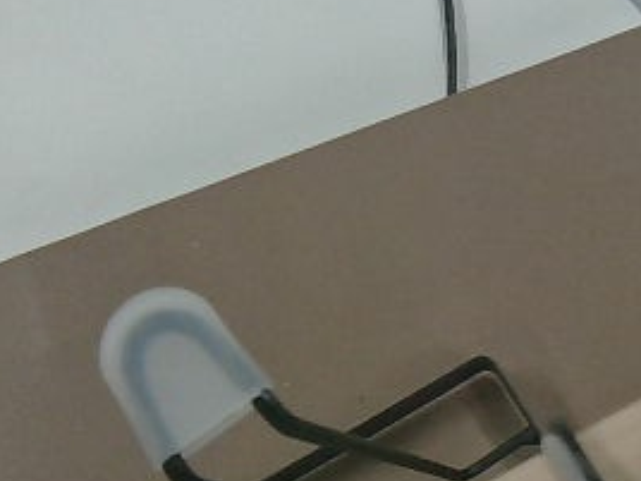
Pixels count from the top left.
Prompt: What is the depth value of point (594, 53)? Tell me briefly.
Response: I'd estimate 0.349m.

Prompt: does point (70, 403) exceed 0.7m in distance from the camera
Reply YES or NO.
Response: NO

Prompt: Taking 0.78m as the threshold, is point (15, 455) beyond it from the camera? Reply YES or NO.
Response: NO

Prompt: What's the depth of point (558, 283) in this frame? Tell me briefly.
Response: Approximately 0.327m.

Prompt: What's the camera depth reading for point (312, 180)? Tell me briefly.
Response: Estimated at 0.358m.

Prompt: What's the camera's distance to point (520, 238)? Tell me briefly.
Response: Approximately 0.335m.

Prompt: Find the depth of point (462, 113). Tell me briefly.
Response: Point (462, 113) sits about 0.353m away.

